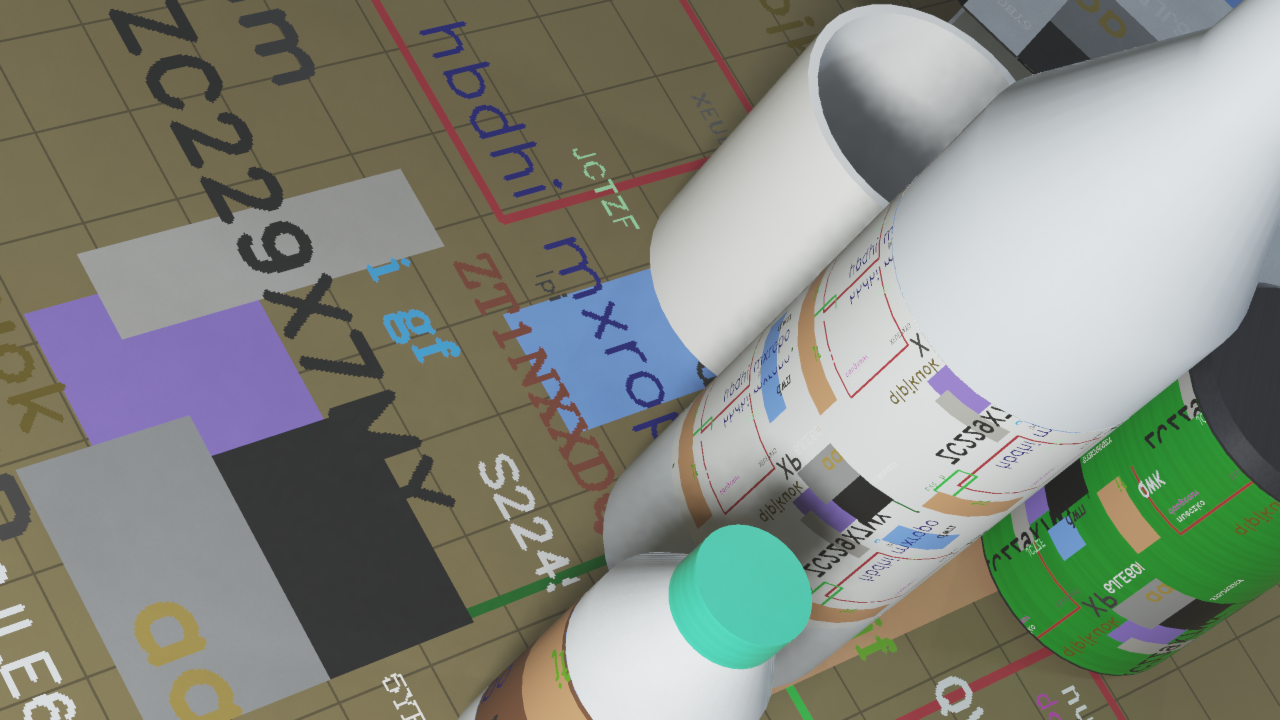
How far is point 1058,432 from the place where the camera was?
643 millimetres

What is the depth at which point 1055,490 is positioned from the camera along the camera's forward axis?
2.581 feet

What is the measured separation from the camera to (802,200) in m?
0.752

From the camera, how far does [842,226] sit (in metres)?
0.747

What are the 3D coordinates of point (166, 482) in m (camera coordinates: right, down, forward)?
(-0.119, 0.031, 0.701)

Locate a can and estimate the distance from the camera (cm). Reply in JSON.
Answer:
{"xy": [1157, 516], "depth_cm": 75.6}

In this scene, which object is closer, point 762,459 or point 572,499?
point 762,459

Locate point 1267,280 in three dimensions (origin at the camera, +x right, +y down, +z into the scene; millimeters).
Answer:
(204, -26, 907)

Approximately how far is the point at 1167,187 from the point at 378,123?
0.275 metres

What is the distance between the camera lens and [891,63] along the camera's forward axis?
0.797 m

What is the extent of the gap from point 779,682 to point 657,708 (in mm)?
127

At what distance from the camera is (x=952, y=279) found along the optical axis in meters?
0.626

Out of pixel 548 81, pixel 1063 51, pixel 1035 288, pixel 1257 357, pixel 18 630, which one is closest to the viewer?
pixel 1035 288

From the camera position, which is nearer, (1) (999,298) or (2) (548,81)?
(1) (999,298)

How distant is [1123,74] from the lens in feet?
1.980

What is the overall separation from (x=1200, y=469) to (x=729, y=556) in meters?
0.172

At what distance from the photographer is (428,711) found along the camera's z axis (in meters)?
0.704

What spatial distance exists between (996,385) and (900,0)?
31.9cm
